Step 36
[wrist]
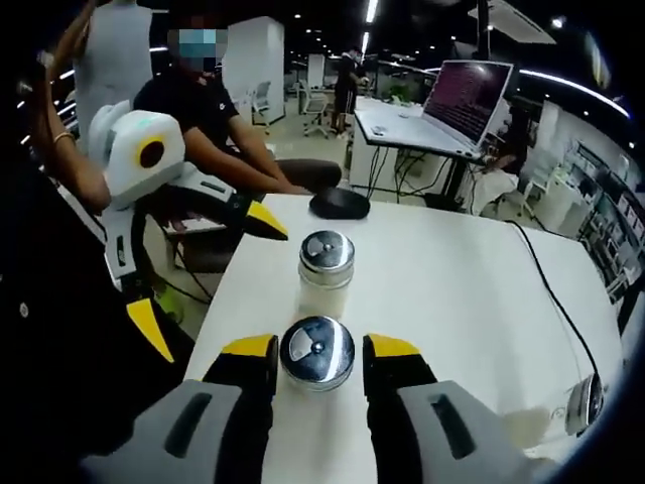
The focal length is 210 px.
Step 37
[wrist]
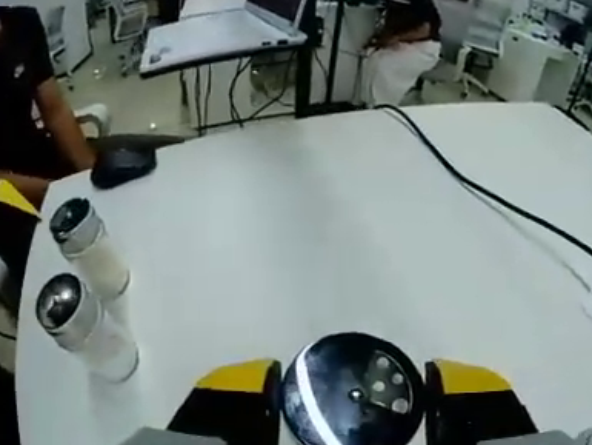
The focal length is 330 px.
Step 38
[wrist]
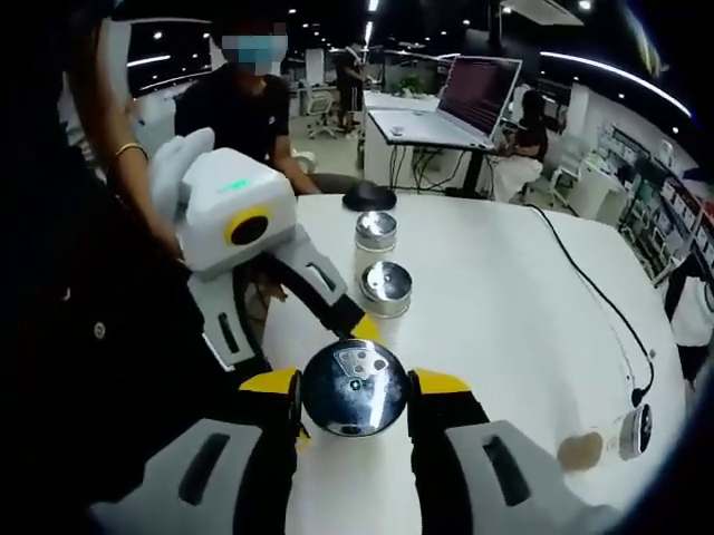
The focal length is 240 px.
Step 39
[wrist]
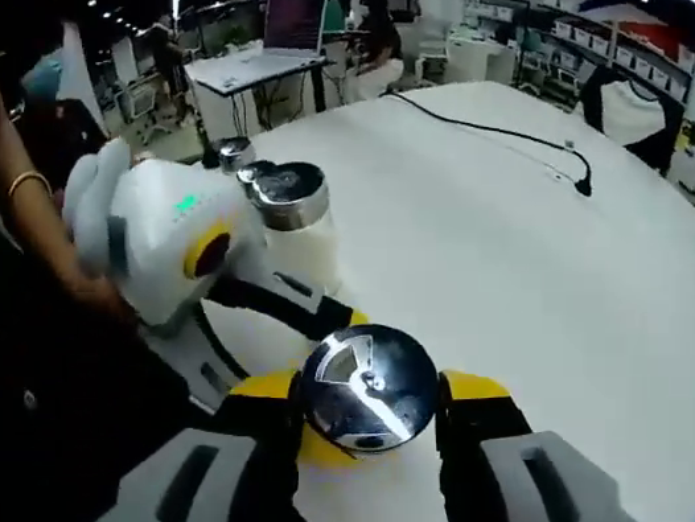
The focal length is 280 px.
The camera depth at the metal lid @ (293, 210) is 7 in.
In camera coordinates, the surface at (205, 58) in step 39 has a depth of 93 in.
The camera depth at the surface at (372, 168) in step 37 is 16 in.
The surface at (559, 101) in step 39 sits 103 in from the camera.
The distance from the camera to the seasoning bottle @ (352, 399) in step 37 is 4 in.
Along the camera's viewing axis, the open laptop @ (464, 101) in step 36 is 14 in out.
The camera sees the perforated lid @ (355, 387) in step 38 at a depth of 4 in.
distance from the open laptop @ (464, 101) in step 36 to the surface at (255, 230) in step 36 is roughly 22 in
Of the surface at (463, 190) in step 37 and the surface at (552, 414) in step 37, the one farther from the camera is the surface at (463, 190) in step 37.
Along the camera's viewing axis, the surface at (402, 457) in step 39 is 7 in out.
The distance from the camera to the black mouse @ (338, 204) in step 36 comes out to 14 in.
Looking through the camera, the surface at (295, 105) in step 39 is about 75 in away.
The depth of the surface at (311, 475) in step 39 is 6 in.
